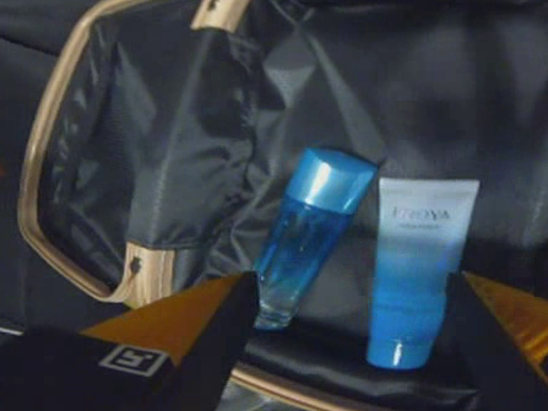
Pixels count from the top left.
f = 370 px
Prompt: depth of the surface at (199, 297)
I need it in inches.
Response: approx. 5.4 inches

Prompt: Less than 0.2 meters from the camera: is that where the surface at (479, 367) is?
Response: yes

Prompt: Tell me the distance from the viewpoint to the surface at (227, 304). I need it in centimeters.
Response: approx. 13.6 centimeters

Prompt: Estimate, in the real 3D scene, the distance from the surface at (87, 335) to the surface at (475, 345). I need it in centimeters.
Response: approx. 13.2 centimeters

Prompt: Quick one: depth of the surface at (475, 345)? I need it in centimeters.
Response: approx. 11.4 centimeters

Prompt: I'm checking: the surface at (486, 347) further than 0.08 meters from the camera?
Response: yes

